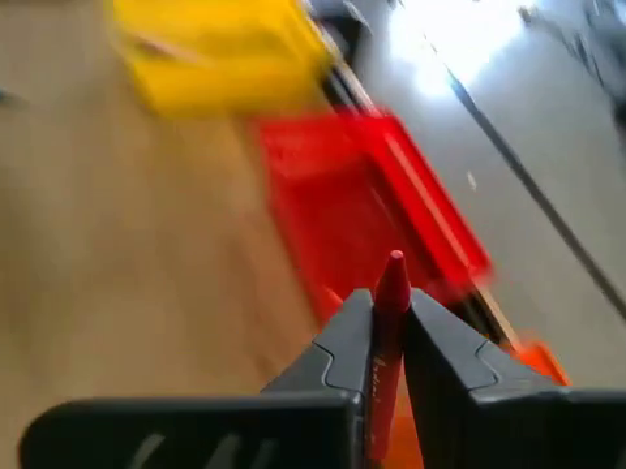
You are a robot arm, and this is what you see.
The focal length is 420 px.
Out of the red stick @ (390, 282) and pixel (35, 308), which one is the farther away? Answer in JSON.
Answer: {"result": "pixel (35, 308)"}
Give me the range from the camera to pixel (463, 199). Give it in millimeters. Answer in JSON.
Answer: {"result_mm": 1572}
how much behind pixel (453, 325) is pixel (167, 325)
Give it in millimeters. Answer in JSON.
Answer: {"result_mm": 176}
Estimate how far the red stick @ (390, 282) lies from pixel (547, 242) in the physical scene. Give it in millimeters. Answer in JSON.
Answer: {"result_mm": 1708}
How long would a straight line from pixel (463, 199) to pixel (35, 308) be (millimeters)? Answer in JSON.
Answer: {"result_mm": 1523}
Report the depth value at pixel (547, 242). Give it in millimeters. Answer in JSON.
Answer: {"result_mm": 1549}
